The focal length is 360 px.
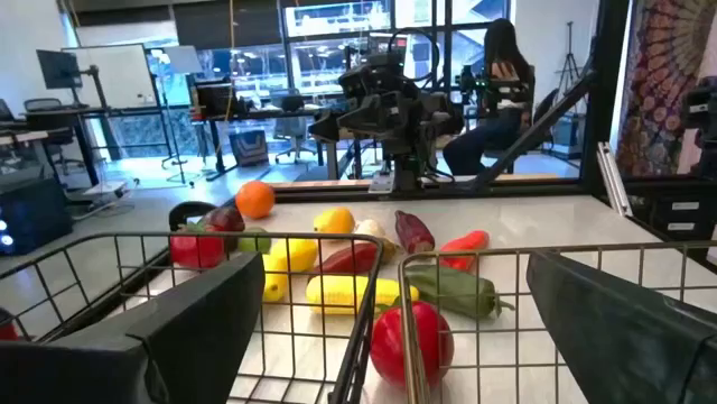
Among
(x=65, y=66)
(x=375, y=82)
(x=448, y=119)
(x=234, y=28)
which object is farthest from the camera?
(x=234, y=28)

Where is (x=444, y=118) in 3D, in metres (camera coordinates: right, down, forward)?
(0.194, -0.206, 0.858)

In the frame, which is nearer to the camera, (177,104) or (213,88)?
(213,88)

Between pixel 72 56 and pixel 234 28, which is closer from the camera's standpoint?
pixel 72 56

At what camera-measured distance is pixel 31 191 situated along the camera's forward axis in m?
2.80

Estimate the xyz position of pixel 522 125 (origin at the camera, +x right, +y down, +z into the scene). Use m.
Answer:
(1.094, -0.547, 2.463)

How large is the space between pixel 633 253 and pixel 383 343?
409 mm

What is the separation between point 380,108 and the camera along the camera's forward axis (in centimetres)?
56.1

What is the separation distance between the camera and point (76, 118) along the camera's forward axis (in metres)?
3.52

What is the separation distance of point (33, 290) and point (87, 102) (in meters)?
2.52

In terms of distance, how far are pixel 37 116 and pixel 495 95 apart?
12.700ft

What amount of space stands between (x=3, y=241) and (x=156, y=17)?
3361 mm

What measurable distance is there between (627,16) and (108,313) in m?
0.92

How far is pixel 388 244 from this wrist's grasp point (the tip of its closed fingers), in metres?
0.40

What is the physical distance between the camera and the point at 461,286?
380 mm

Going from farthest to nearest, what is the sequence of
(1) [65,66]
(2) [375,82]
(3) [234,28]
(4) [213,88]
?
(3) [234,28], (4) [213,88], (1) [65,66], (2) [375,82]

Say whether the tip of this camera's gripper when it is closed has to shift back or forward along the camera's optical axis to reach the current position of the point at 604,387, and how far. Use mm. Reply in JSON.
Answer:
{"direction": "back", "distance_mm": 32}

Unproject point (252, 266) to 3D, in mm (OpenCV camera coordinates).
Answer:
(-29, 16, 96)

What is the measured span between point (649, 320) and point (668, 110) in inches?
130.83

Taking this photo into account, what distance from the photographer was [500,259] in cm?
49.7

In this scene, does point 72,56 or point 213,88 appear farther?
point 213,88

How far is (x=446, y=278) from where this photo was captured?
39.5cm

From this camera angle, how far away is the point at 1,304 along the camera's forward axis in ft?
6.85

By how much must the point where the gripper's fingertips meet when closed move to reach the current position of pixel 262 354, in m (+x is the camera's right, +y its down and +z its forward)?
(-0.101, 0.116, 0.220)

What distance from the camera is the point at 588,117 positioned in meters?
0.68

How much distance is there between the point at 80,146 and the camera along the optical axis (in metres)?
4.03

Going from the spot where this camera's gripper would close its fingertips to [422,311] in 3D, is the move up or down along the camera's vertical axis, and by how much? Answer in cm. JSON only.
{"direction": "down", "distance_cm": 6.5}
